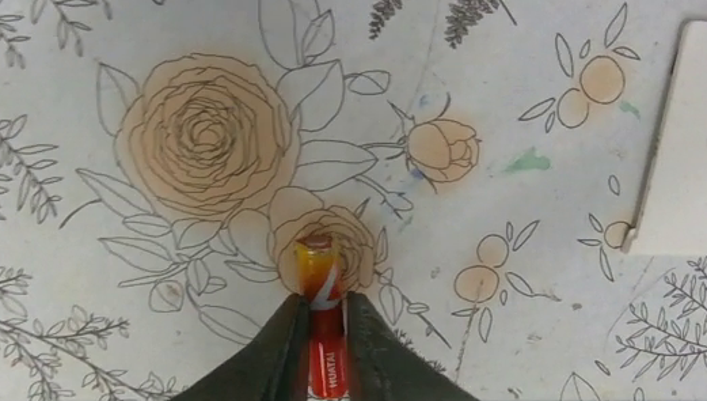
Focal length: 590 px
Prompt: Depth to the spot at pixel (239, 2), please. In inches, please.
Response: About 5.2 inches.

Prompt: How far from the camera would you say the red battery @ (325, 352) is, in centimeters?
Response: About 14.9 centimeters.

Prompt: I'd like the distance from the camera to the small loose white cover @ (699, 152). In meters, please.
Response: About 0.158 meters.

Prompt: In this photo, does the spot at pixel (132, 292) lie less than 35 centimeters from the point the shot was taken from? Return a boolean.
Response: True

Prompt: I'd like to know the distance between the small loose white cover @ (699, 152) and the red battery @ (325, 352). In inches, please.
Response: About 4.4 inches.

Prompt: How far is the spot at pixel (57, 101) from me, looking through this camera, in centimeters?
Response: About 12.9 centimeters.

